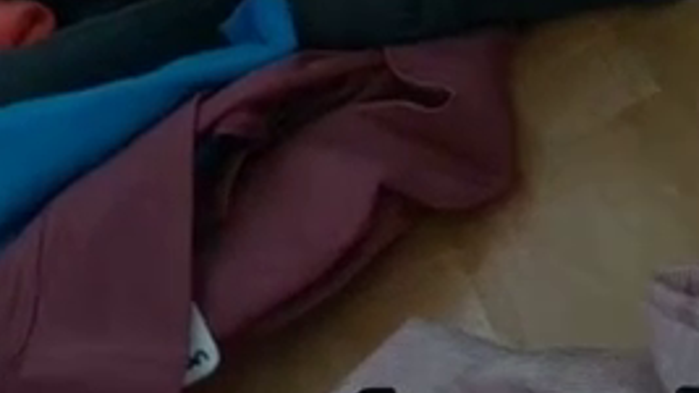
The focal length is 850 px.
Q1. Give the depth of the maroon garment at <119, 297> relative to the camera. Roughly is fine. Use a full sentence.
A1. The camera sees the maroon garment at <119, 297> at a depth of 248 millimetres.

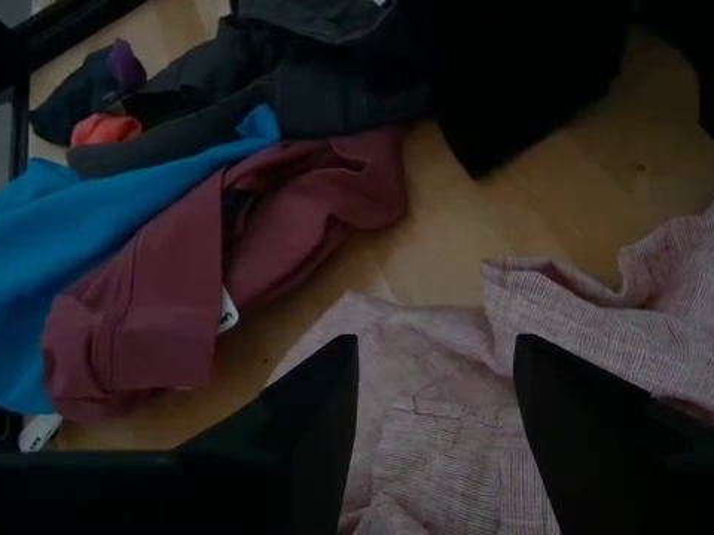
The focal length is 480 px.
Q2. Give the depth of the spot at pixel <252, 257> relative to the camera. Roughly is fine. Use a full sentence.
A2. The camera sees the spot at pixel <252, 257> at a depth of 261 millimetres.

